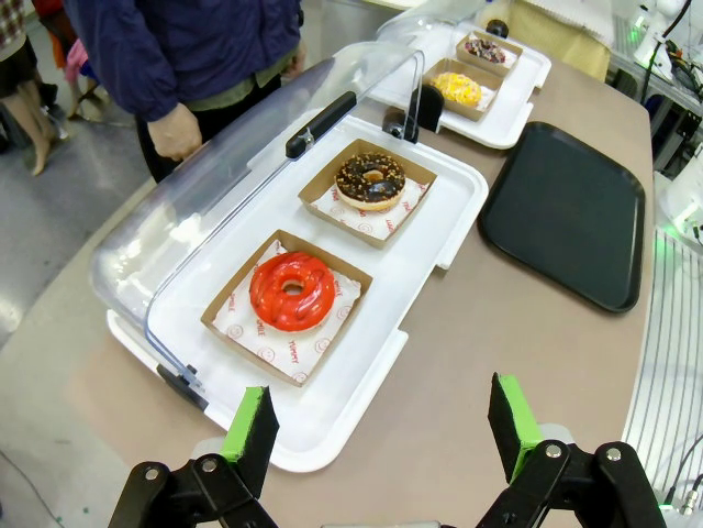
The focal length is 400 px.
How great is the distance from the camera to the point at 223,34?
50.5cm

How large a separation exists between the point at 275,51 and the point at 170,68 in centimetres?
20.6

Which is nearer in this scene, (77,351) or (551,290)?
(551,290)

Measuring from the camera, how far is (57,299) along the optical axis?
132.1 centimetres

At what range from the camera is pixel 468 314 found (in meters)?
0.458

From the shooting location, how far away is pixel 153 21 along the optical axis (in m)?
0.432

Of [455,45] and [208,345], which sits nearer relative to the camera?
[208,345]

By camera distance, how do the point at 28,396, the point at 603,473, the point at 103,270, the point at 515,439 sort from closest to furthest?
1. the point at 603,473
2. the point at 515,439
3. the point at 103,270
4. the point at 28,396

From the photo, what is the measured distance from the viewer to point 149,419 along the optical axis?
36.9cm

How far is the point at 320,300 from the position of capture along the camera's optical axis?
0.411 metres

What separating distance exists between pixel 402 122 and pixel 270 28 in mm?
292

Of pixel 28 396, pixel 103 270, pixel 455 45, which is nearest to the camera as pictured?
pixel 103 270

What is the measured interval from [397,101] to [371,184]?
0.126 m

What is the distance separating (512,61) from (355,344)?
29.73 inches

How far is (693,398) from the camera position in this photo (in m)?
0.555

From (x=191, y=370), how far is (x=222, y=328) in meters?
0.079

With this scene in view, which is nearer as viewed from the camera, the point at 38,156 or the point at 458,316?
the point at 458,316

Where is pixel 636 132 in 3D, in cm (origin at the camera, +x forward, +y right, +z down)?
(72.0, 64.7, -35.5)

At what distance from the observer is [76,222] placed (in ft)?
5.069

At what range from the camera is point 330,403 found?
39.2 centimetres

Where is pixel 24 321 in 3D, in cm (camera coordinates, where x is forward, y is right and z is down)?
(125.3, -142.0, 15.7)

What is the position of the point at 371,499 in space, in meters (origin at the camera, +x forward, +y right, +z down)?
(0.347, 0.012, 0.209)

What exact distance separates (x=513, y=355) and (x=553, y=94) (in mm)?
651
